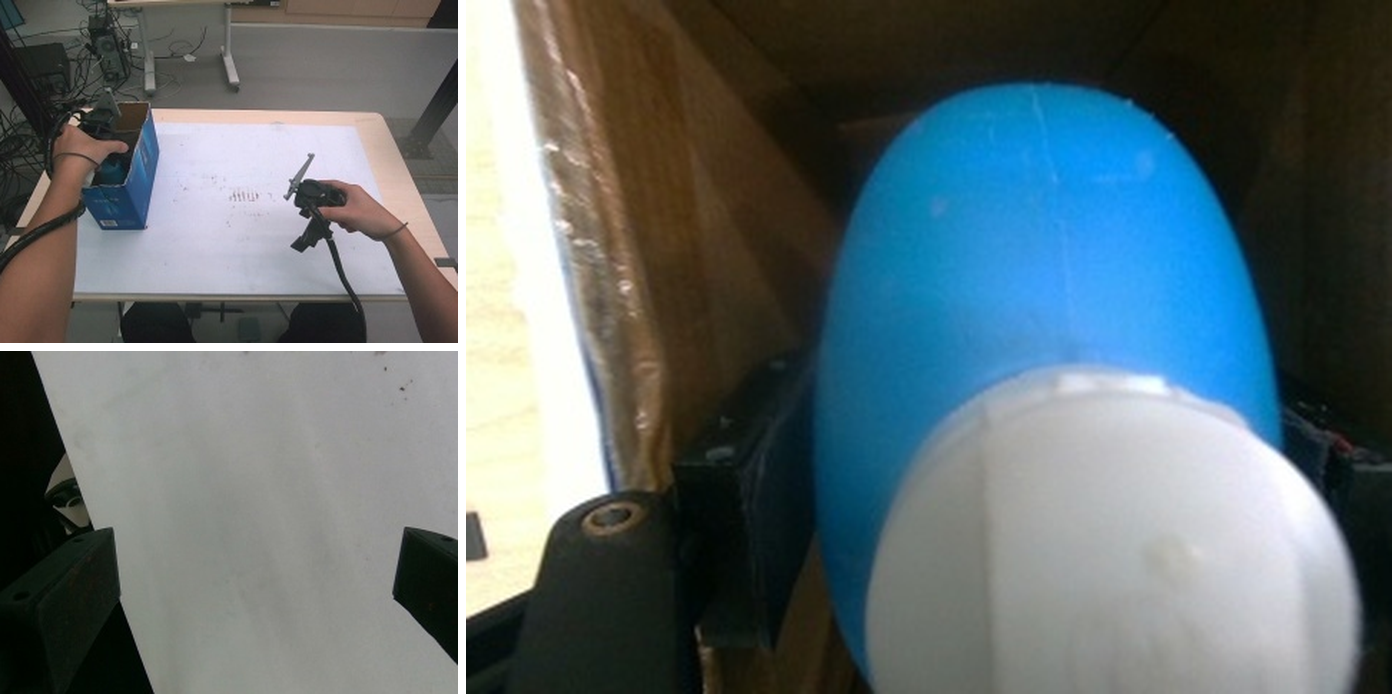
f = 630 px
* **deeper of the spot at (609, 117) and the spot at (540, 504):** the spot at (540, 504)
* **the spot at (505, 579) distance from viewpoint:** 277 mm
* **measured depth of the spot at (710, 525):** 67 mm
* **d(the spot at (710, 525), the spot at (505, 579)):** 278 mm
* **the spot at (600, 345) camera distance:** 65 mm
